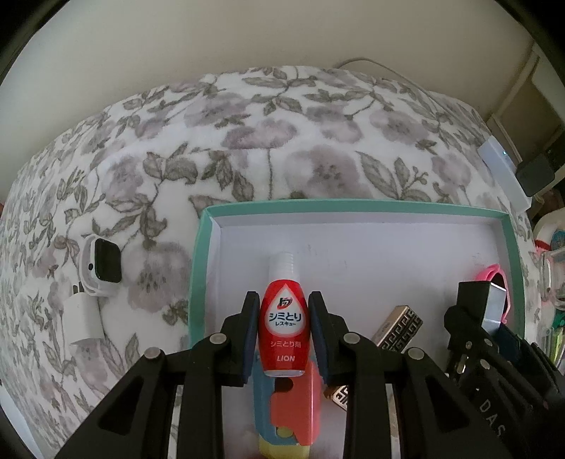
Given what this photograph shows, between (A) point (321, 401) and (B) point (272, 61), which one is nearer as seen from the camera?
(A) point (321, 401)

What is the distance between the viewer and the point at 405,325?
0.396ft

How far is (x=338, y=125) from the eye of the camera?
19.6cm

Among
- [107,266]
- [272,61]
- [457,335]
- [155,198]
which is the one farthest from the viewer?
[272,61]

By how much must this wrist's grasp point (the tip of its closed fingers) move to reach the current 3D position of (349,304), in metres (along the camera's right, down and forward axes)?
(0.048, 0.009, 0.012)

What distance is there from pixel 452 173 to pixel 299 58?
0.277m

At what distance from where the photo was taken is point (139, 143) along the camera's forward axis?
0.647 ft

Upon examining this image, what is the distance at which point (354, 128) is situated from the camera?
19.5 centimetres

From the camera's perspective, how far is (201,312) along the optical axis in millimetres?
124

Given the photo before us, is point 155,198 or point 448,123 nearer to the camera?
point 155,198

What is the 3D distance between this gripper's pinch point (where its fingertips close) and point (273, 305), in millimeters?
22

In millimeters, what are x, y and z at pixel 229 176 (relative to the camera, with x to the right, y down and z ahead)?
(-45, -56, 176)

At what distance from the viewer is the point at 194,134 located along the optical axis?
19.7cm

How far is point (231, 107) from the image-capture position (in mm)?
209

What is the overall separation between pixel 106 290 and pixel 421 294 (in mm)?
258

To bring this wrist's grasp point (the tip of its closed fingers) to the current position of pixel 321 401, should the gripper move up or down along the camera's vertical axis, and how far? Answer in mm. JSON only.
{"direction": "down", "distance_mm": 76}

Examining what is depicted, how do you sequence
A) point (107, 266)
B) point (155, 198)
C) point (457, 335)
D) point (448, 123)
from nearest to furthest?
1. point (457, 335)
2. point (107, 266)
3. point (155, 198)
4. point (448, 123)

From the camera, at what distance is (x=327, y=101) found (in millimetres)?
208

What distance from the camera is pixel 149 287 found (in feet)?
0.496

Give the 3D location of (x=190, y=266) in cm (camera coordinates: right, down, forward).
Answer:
(-7.0, 1.9, 15.6)

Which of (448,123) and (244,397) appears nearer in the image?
(244,397)

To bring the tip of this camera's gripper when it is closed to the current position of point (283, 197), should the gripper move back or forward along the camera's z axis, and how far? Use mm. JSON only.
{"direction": "forward", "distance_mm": 41}

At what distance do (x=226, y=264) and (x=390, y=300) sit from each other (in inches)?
4.84

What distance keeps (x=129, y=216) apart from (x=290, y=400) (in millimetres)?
203

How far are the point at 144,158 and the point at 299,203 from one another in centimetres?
18.3

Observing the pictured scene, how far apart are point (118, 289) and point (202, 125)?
186 millimetres

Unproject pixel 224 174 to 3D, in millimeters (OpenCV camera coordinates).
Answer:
(-49, -59, 176)
